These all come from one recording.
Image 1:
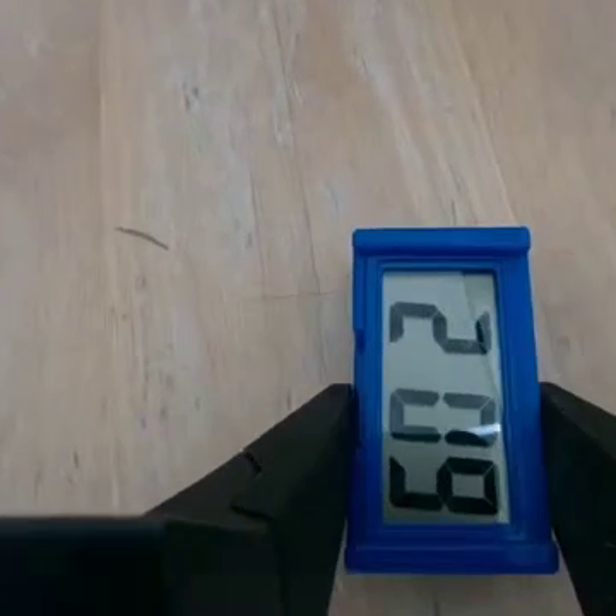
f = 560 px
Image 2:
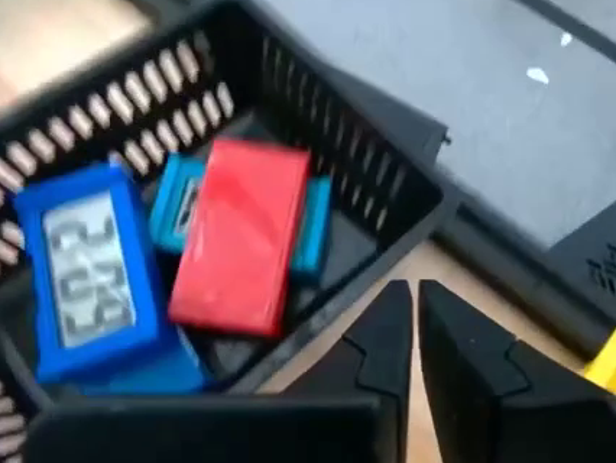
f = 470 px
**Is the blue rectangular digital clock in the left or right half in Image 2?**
left

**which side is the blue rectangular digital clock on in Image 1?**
right

